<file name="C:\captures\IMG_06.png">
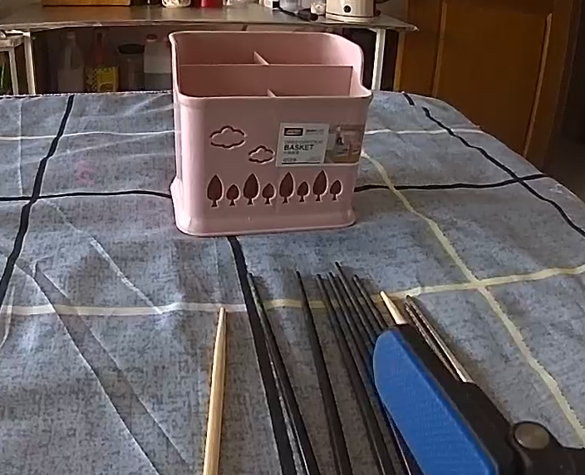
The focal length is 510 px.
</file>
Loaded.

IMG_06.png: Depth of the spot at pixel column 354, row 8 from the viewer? About 1.334 meters.
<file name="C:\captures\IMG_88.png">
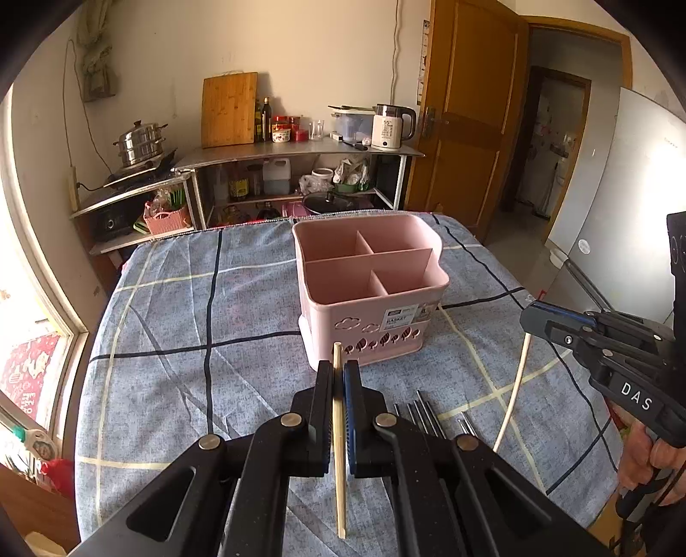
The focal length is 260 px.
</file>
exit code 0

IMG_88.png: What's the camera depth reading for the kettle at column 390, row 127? Close to 1.019 meters.
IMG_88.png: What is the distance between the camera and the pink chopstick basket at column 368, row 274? That's 0.269 meters.
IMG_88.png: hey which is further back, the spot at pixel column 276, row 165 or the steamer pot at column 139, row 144 My answer is the spot at pixel column 276, row 165.
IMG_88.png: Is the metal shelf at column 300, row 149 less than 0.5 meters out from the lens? no
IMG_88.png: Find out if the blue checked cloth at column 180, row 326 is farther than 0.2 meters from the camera yes
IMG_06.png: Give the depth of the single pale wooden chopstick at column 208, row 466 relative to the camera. The camera is 0.216 meters from the single pale wooden chopstick at column 208, row 466.
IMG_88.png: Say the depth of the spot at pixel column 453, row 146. Depth: 1.240 meters.
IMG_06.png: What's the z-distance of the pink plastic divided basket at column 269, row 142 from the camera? 0.368 meters from the camera.
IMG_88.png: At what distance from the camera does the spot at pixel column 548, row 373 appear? Looks like 0.289 meters.
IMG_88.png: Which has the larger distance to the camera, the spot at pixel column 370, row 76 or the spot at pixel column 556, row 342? The spot at pixel column 370, row 76 is the farther one.
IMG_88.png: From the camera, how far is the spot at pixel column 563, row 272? It's roughly 0.752 meters from the lens.
